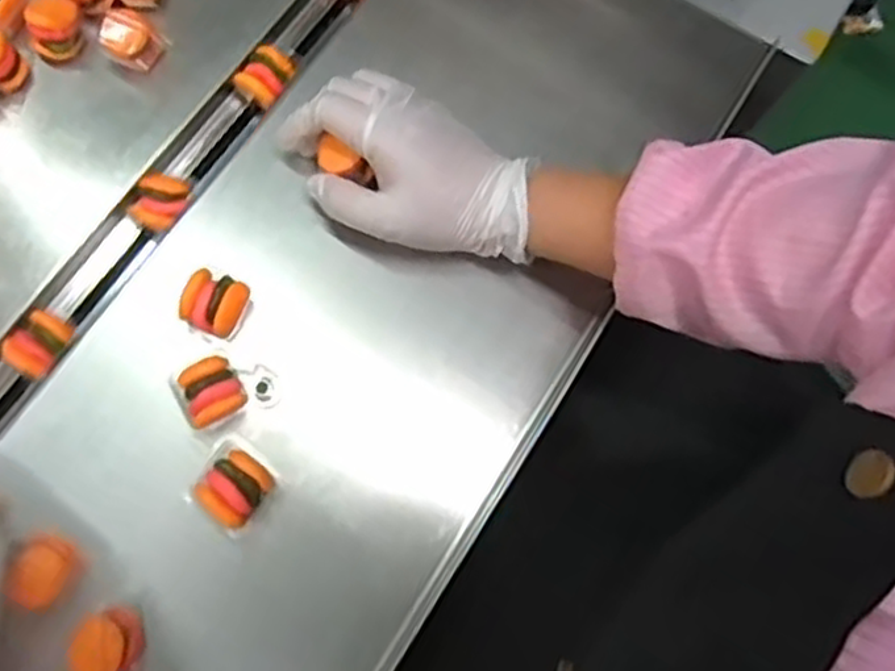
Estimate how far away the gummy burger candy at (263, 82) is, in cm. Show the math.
Edge pixels: (286, 53), (244, 101)
Real size ≈ 4.0 cm
Apparent size = √((286 - 244)² + (101 - 53)²) = 64 px
Focal length ≈ 890 px
Depth = focal length × real size / apparent size = 890 × 4.0 / 64 = 55.6 cm
